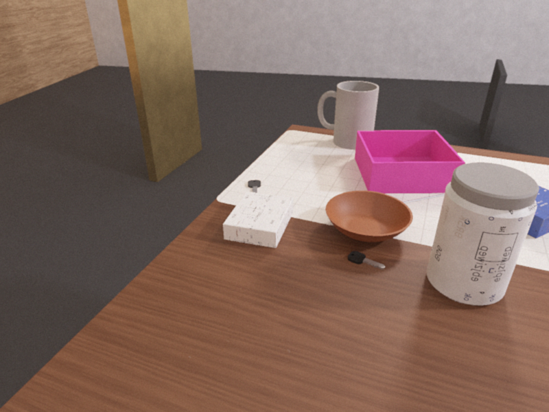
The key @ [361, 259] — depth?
I'd estimate 499 millimeters.
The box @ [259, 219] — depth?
I'd estimate 537 millimeters.
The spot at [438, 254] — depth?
I'd estimate 438 millimeters.
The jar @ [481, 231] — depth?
I'd estimate 388 millimeters.
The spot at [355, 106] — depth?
I'd estimate 747 millimeters.
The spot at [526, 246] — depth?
I'd estimate 525 millimeters.
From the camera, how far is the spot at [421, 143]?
Approximately 740 millimeters.
